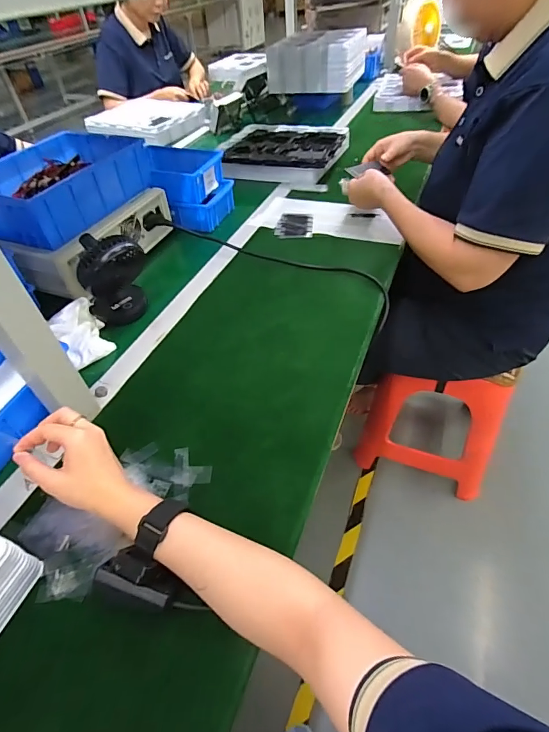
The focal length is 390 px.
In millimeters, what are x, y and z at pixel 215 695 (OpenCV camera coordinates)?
(-46, 258, 307)

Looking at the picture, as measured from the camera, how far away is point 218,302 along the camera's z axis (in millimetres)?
658

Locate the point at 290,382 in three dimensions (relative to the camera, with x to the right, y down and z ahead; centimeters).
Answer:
(2.1, 2.3, 52.7)

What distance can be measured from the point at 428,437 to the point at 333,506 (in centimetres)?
42.7

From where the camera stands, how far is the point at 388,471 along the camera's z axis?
119.8 centimetres

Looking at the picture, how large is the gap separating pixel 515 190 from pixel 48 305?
0.747 meters

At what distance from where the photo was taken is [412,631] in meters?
0.971

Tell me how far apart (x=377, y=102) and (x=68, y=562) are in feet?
5.054

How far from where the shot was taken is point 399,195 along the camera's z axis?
26.62 inches

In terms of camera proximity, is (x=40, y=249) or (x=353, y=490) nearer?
(x=40, y=249)

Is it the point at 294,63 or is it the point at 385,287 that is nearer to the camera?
the point at 385,287

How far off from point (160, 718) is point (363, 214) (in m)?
0.850

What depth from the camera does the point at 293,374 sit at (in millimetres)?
538

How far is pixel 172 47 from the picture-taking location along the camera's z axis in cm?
172.6

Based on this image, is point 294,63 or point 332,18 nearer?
point 294,63

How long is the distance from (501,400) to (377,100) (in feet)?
3.529

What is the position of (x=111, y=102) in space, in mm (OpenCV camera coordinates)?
(-672, -1086, 1614)

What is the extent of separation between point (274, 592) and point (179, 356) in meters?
0.354

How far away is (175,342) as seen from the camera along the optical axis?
1.958 feet

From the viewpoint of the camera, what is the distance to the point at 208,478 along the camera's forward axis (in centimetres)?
44.0

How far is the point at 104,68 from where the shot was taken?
5.091 ft

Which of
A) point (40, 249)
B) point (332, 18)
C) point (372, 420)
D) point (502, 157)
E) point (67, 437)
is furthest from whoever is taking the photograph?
point (332, 18)

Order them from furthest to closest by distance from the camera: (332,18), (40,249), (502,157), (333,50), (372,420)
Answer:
(332,18) > (333,50) > (372,420) > (40,249) > (502,157)
